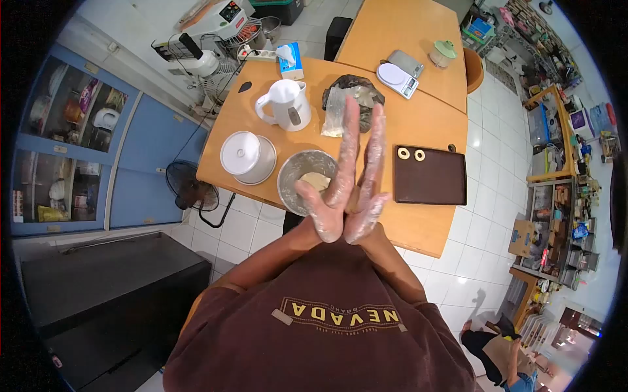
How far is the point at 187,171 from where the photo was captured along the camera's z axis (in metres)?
1.189

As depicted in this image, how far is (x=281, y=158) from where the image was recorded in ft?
2.639

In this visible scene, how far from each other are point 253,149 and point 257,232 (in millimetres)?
957

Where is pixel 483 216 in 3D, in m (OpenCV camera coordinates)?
(1.551, 0.124, 1.411)

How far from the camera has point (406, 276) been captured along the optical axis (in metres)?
0.350

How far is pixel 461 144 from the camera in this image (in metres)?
0.757

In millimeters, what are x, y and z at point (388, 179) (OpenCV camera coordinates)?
(285, -95, 773)

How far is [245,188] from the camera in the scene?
797 millimetres

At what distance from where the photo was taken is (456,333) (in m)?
1.394

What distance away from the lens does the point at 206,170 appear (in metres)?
0.817

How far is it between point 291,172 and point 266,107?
31.8 centimetres

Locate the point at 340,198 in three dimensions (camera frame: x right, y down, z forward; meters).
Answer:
(0.025, -0.006, 0.231)

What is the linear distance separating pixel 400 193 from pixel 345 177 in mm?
615

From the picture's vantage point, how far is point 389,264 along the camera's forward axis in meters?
0.320

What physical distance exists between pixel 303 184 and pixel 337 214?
2.64 inches

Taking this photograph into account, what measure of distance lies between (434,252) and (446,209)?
19.4 centimetres

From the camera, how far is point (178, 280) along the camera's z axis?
1.671 metres

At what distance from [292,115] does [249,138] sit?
172 millimetres
